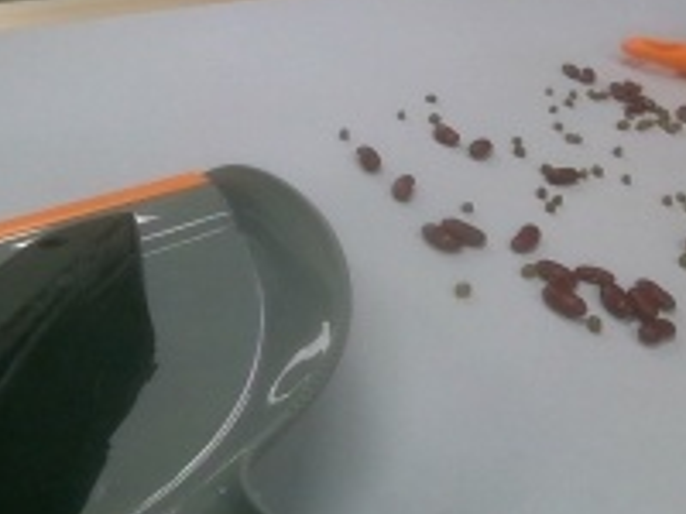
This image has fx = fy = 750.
Work out how far the surface at x=485, y=299 is from the camera's viewpoint. Measure in mm. Reply in plain English. Answer: Looks like 247 millimeters.
The surface at x=451, y=484 and the surface at x=1, y=173: distance? Measure in mm. Reply in plain English. Answer: Roughly 200 millimeters.
Is distance camera to the surface at x=451, y=484 smaller than 100 millimeters? Return a boolean. Answer: false
the surface at x=152, y=111 or the surface at x=547, y=70 nearer to camera
Reply in plain English. Answer: Going with the surface at x=152, y=111.
distance camera the surface at x=135, y=193
Measure in mm. Reply in plain English. Answer: I'd estimate 271 millimeters.
Measure the surface at x=547, y=457 to the surface at x=547, y=70, straight line. Measure in mm. Reply in plain English. Answer: It's about 280 millimeters.
what is distance of the surface at x=1, y=173 to the camera
Measure in mm. Reply in plain English. Answer: 284 millimeters or so.
